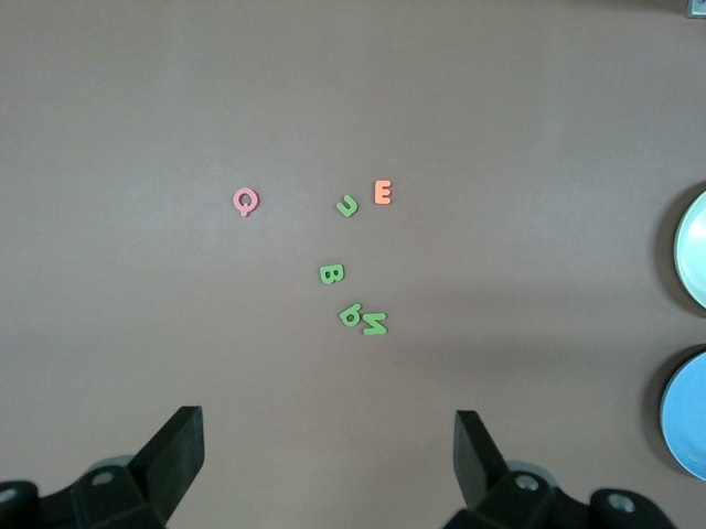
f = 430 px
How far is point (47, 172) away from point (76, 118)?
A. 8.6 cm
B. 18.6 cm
A
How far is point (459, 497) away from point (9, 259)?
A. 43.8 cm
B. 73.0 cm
B
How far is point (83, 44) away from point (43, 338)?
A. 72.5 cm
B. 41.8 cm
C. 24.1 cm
B
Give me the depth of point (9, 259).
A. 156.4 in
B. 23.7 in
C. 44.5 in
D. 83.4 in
B
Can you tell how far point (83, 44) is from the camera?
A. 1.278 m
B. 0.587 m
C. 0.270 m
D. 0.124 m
B
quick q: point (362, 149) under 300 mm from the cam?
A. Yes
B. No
B
